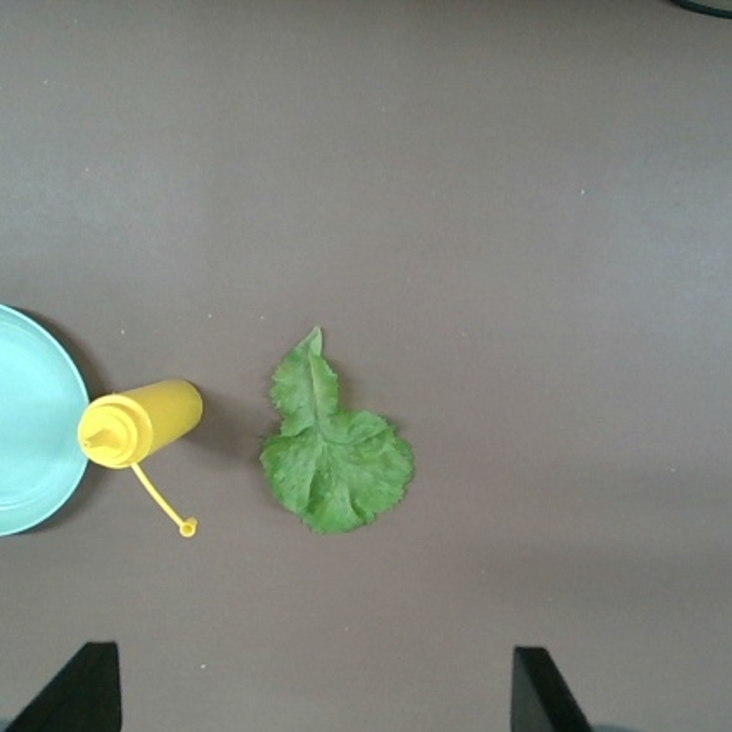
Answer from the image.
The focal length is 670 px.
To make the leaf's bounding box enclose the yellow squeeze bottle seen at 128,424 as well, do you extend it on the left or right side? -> left
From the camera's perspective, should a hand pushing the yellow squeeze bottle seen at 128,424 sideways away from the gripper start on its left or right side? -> right
